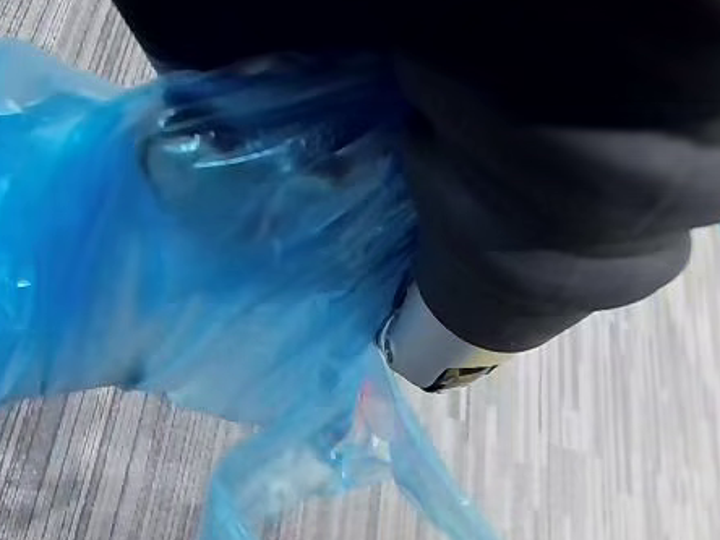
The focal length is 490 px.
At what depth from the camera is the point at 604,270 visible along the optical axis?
0.239 feet

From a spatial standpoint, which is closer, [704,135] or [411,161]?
[704,135]

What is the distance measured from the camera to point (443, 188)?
0.077 metres

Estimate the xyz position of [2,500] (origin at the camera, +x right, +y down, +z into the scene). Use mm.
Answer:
(-339, 222, 516)

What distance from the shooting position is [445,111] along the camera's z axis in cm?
6.5

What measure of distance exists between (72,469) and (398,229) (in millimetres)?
579

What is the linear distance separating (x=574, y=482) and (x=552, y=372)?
0.772 feet

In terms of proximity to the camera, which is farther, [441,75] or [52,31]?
[52,31]

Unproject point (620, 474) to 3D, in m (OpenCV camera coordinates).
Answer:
(0.598, 0.472, 1.043)

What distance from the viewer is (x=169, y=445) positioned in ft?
1.953

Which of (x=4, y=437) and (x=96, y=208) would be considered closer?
(x=96, y=208)

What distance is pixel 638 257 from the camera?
7.1cm

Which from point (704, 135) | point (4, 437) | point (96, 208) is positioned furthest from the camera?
point (4, 437)

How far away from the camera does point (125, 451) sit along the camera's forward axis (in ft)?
1.884

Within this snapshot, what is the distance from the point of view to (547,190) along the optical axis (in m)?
0.064

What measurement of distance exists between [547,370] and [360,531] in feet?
1.689

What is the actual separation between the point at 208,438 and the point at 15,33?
498 millimetres

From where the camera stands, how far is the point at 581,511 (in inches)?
37.70

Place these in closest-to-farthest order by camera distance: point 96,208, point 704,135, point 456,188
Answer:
point 704,135 → point 456,188 → point 96,208

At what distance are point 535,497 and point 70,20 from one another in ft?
3.381

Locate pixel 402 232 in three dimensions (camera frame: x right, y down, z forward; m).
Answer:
(0.009, -0.008, 0.105)

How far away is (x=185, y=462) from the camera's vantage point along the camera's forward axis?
599mm

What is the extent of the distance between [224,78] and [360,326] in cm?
6.3
